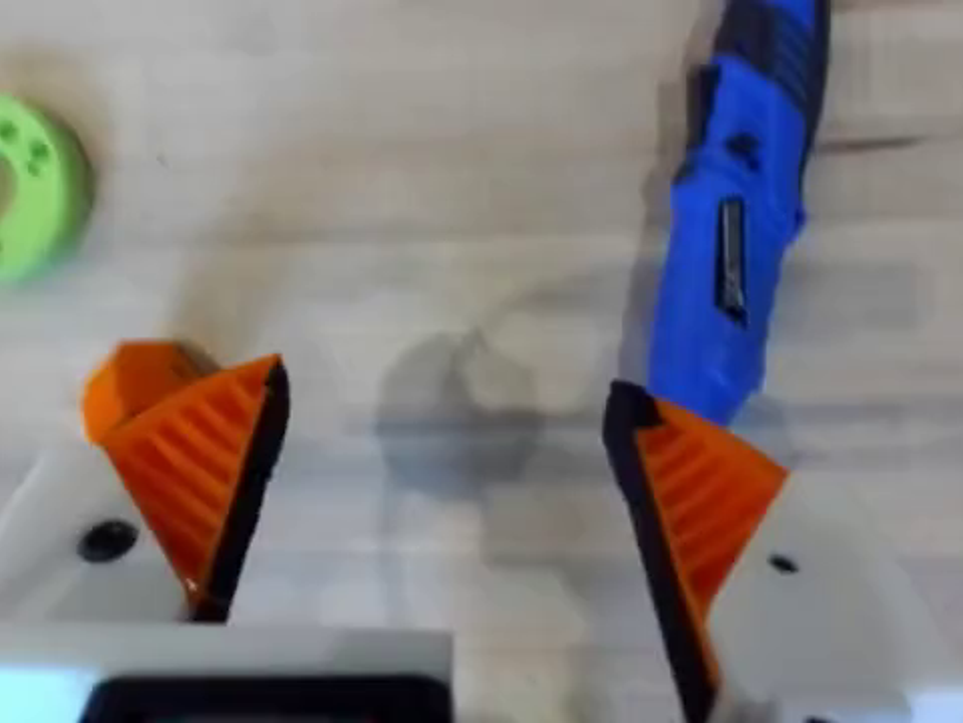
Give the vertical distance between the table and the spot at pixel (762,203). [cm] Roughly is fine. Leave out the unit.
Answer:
4
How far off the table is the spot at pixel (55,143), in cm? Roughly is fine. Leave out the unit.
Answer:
2
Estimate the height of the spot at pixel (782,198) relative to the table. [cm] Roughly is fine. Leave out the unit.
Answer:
4
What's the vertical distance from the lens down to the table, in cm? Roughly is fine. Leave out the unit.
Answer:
35
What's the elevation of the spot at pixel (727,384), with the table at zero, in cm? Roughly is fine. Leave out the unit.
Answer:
4
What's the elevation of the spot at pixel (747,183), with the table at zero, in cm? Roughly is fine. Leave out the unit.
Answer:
4
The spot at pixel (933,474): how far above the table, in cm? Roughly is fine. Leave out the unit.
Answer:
0
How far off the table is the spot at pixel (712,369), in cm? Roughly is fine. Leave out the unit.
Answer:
4
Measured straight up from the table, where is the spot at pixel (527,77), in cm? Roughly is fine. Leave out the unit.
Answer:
0
